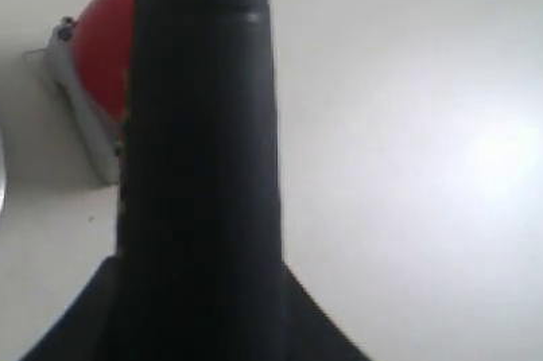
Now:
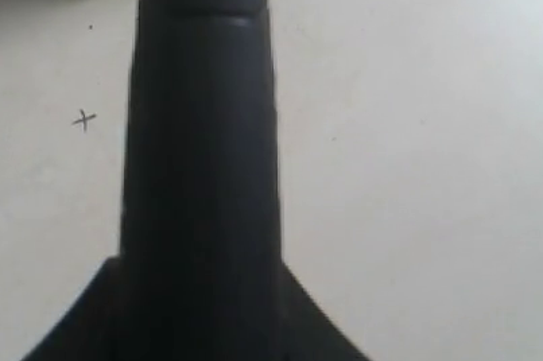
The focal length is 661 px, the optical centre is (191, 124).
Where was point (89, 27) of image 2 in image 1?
[92, 220]
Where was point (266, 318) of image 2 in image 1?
on the gripper
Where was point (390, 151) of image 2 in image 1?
hidden
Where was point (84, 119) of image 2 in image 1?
hidden
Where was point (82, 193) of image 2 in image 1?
out of view
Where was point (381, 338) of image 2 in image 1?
out of view
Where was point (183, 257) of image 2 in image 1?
on the gripper
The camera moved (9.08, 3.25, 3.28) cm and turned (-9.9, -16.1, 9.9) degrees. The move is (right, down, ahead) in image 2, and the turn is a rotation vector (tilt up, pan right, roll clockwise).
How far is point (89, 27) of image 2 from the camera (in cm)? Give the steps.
Match in image 1: (92, 220)
Lens distortion: small
Without the rotation = (92, 220) rotated by (9.9, 16.1, -9.9) degrees = (287, 104)
Parallax in x = 287 - 89 = 198 px
Pixels from centre = 287 - 191 = 96 px
Depth = (focal length × move right - pixels from centre × move ahead) / parallax = (661 × 9.08 - 96 × 3.28) / 198 = (6001.88 - 314.88) / 198 = 5687 / 198 = 28.7 cm
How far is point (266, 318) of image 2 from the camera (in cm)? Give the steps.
Match in image 1: it moves with the camera, so can't triangulate
Depth ≈ 7.7 cm
